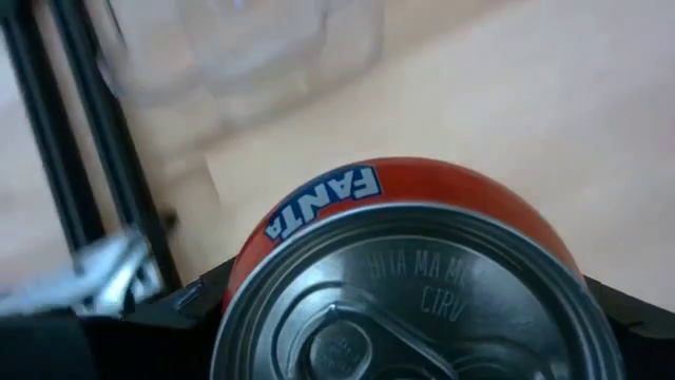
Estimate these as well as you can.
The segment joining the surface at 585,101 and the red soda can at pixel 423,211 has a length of 25.4cm.
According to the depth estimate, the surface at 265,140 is 28.4cm from the camera.
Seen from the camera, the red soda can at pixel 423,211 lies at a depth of 5.5cm.
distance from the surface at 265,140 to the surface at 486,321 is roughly 25.2cm
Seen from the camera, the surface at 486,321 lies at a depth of 5.6cm.
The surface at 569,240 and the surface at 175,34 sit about 36.0cm from each other.
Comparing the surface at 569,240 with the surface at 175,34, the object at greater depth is the surface at 175,34.
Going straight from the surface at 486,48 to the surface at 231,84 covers 20.6cm.
